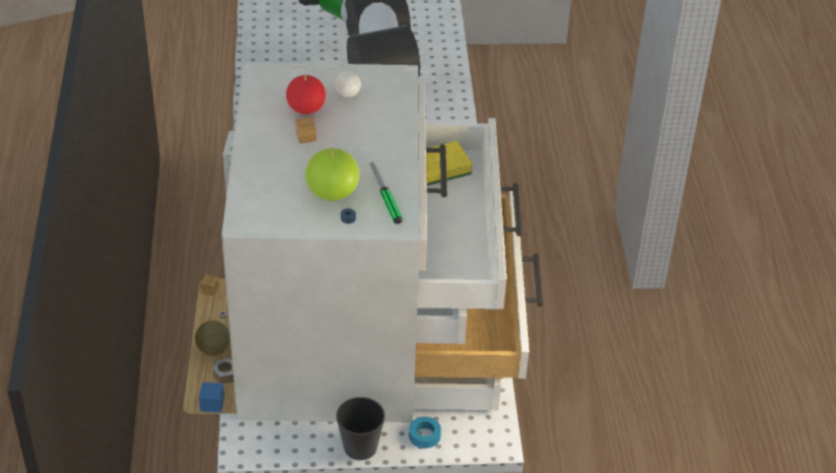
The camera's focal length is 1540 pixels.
How far does the screwdriver located at (387, 198) lie from the point of view of this shot?
Answer: 2.37 meters
Distance of the nut located at (222, 367) from the lens?
Answer: 2.69 meters
Could you estimate how far the spot at pixel (511, 324) is from the camera?
Answer: 2.65 meters
Do you think the block located at (211, 397) or the spot at pixel (527, 409) is closer to the camera?
Answer: The block located at (211, 397)
